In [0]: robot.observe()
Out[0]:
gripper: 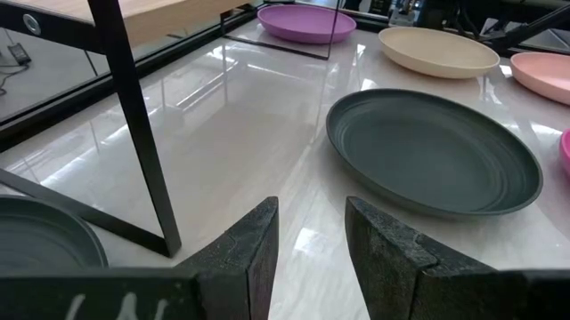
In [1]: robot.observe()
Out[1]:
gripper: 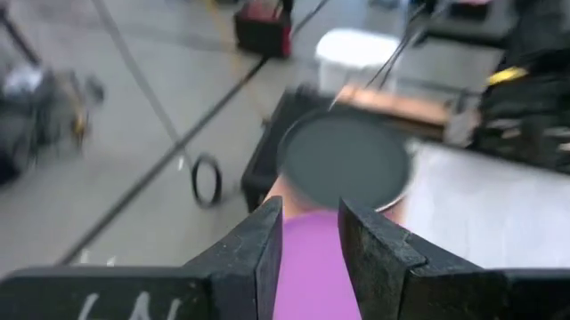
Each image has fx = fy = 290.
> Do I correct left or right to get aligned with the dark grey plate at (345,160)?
Right
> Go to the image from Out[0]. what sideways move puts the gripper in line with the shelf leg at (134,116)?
79mm left
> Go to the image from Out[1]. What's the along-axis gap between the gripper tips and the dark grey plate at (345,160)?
About 319mm
